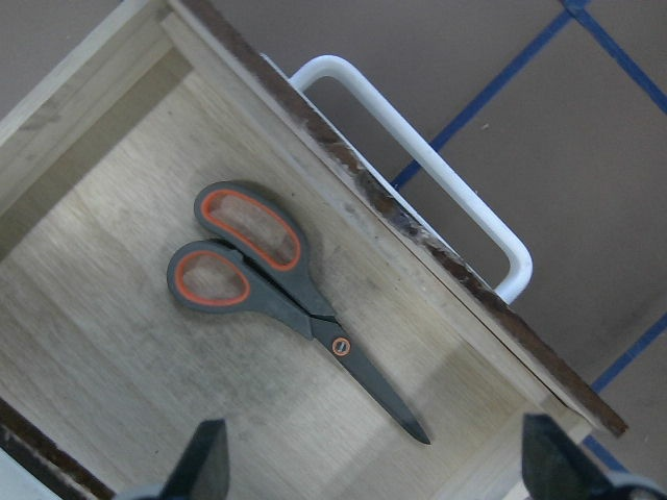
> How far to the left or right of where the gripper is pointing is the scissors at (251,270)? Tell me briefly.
6.1 cm to the left to line up with the scissors at (251,270).
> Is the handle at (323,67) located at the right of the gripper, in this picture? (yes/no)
no
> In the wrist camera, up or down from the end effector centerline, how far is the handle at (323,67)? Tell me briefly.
Shift 14.2 cm up to line up.
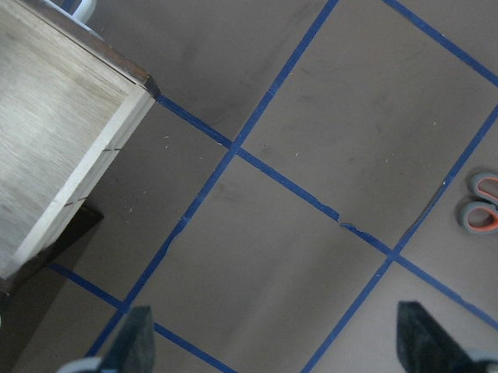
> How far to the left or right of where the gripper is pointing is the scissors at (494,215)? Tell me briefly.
29.2 cm to the right to line up with the scissors at (494,215).
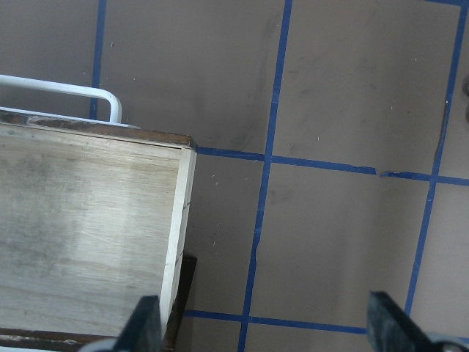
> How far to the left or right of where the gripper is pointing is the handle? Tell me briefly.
22.2 cm to the left to line up with the handle.
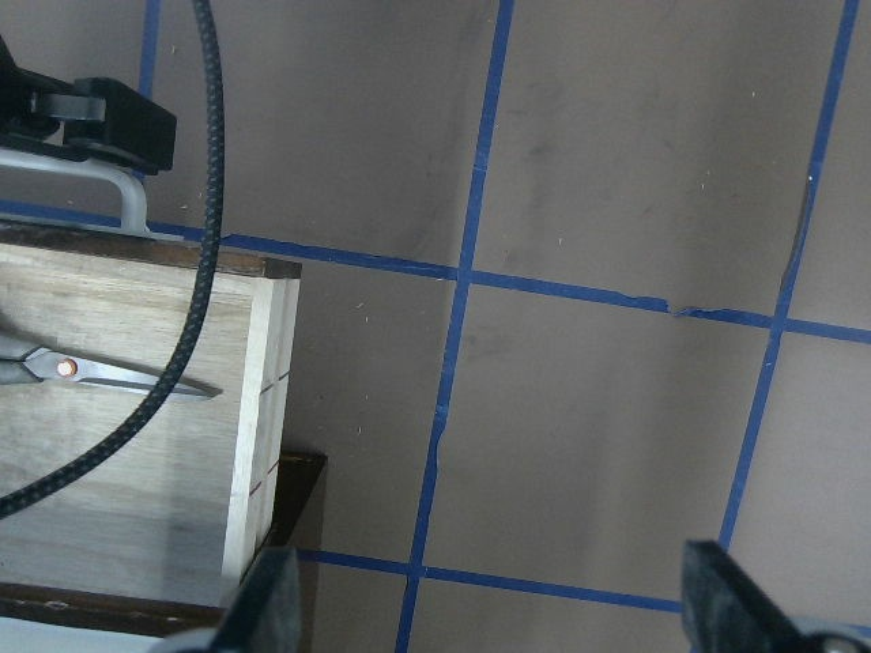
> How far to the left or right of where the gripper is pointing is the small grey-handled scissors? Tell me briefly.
24.1 cm to the left to line up with the small grey-handled scissors.
